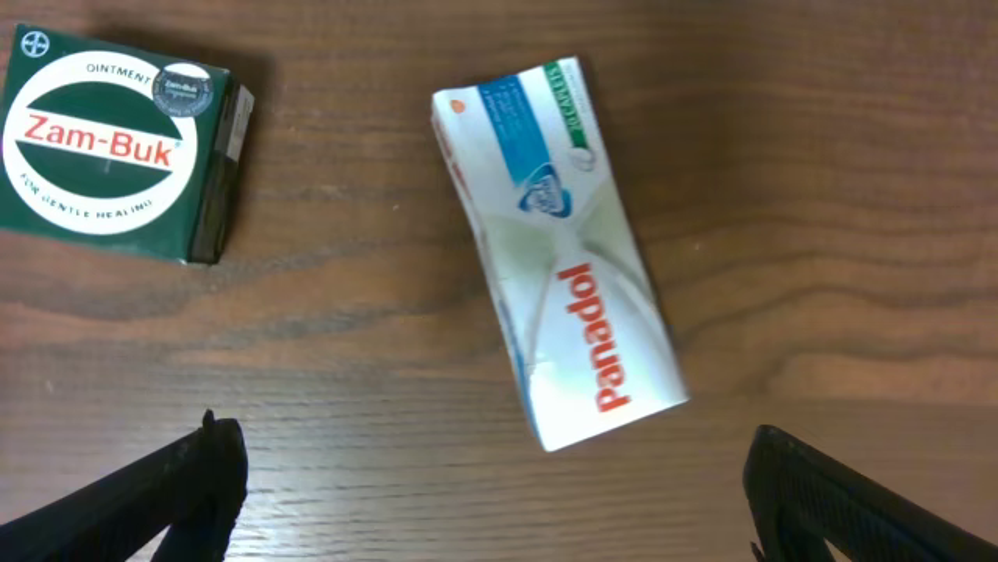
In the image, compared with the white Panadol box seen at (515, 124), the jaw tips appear lower.
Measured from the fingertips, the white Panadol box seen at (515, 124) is 11.0 centimetres away.
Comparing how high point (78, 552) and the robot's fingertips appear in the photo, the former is lower.
